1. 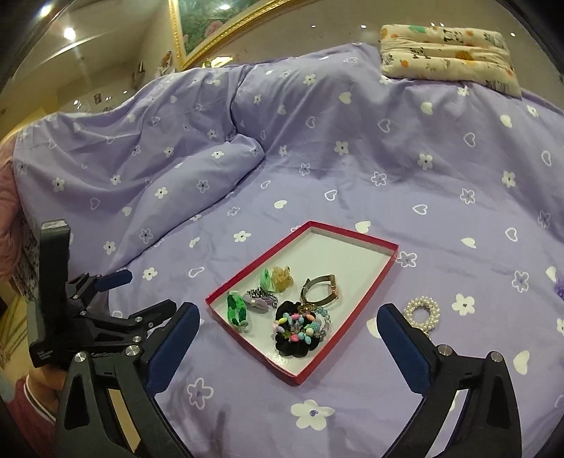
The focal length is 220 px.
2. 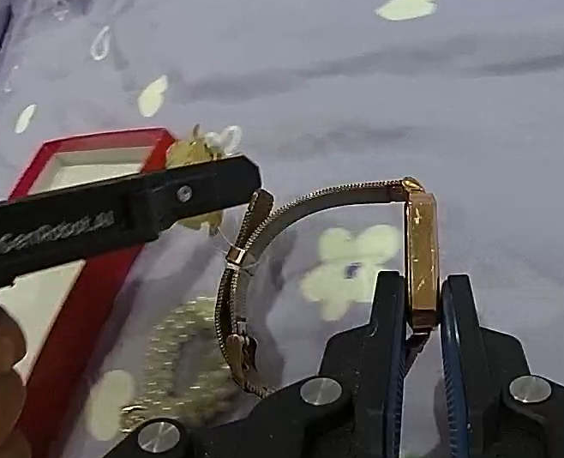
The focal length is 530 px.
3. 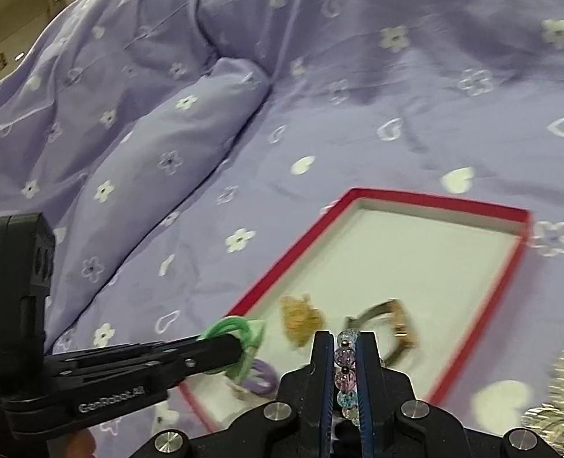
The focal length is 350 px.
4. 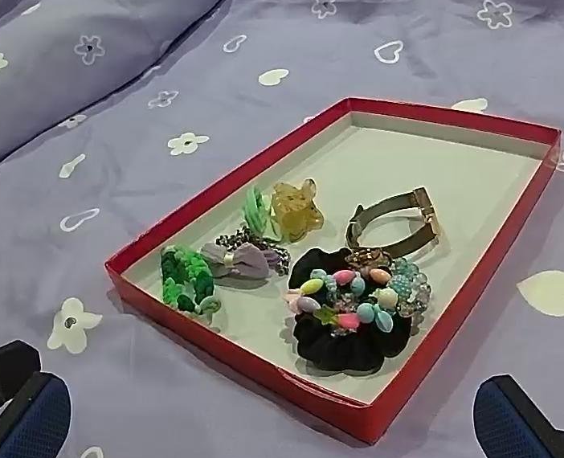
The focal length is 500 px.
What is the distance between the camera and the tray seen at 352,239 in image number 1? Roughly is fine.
about 42 cm
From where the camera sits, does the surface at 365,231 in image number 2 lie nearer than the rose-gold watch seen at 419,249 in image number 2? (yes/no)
no
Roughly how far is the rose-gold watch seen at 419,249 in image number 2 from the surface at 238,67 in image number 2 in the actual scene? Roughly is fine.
about 26 cm
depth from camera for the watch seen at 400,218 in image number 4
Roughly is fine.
about 33 cm
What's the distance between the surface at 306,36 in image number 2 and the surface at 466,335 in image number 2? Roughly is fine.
about 25 cm
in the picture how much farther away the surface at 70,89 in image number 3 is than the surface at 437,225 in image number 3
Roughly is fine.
about 35 cm
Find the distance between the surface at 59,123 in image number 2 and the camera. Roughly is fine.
about 50 cm
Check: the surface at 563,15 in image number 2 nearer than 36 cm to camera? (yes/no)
yes
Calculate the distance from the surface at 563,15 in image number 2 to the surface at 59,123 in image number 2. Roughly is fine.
about 47 cm
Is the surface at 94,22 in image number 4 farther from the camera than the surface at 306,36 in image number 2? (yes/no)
yes
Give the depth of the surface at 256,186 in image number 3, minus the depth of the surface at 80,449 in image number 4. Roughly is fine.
36 cm
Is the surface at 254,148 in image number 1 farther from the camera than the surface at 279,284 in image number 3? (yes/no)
yes
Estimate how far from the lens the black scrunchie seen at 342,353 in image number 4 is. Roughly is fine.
about 23 cm
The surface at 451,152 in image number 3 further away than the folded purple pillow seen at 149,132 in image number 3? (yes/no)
no
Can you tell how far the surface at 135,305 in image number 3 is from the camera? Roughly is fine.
about 49 cm
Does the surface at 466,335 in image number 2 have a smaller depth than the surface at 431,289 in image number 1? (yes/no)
yes
